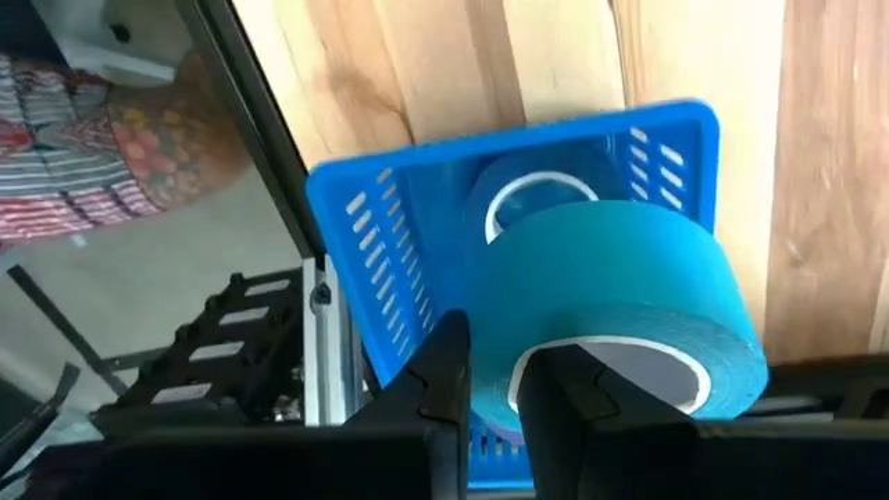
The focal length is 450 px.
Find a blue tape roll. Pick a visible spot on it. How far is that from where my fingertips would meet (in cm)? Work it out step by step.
Where the fingertips would meet: pixel (497, 327), depth ~ 10.9 cm
Blue tape roll: pixel (610, 300), depth ~ 8.2 cm
Ahead = object depth - fingertip depth = 8.2 - 10.9 = -2.7 cm
Right of the fingertips ~ 1.8 cm
Down from the fingertips ~ -0.9 cm
Distance = sqrt(ahead**2 + right**2 + down**2) = sqrt((-2.7)**2 + 1.8**2 + (-0.9)**2) = 3.4 cm
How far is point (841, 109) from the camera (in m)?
0.16
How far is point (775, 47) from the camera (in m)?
0.15
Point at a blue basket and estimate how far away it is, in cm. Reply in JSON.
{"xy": [375, 209], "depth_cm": 16.7}
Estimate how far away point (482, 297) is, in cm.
9.7
